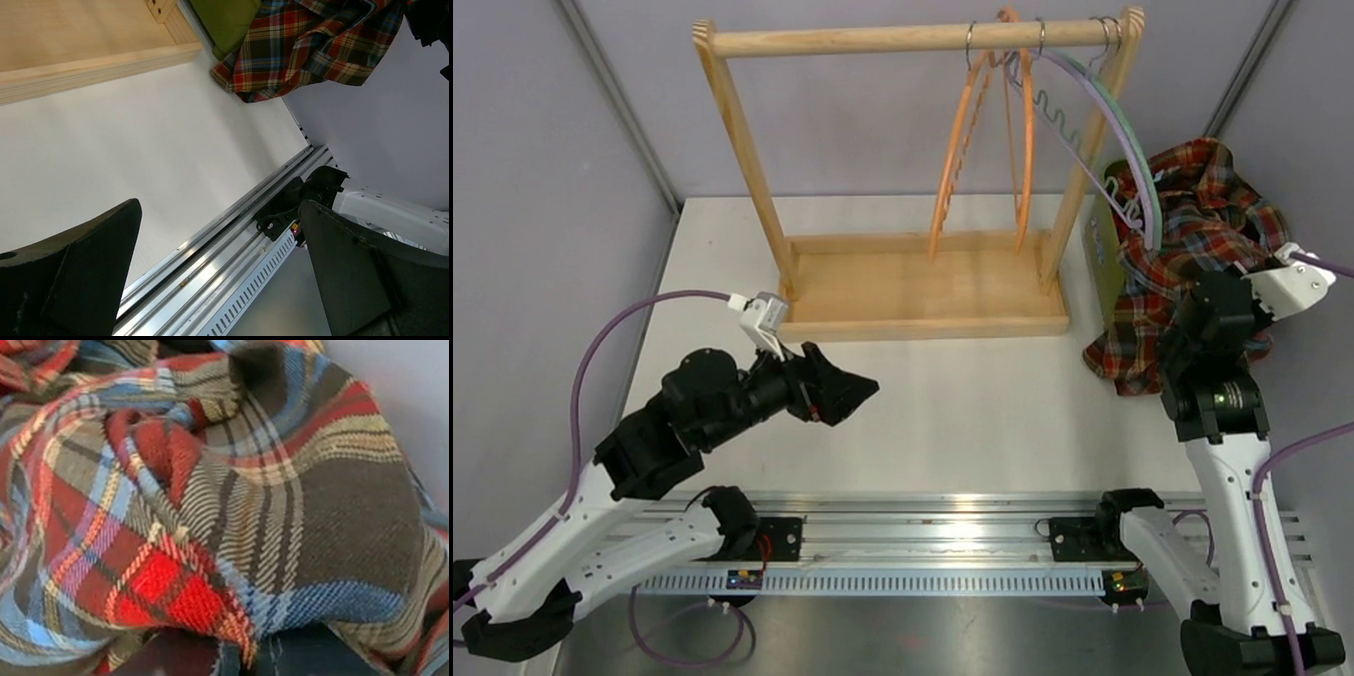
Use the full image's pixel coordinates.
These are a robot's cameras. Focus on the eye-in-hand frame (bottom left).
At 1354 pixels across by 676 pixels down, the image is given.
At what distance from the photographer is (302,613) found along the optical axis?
101mm

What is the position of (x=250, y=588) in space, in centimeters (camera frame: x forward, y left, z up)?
(9.8, -0.4, -1.2)

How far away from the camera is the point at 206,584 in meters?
0.100

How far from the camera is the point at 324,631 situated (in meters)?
0.097

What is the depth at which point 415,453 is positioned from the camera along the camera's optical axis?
17.39 inches

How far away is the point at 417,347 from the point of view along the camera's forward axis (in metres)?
0.363

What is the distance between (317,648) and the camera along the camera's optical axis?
0.091 m

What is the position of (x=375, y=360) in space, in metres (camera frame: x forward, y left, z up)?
(0.399, -0.094, 0.092)

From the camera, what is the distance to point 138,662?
0.088 metres

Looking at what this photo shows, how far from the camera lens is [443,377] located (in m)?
0.366
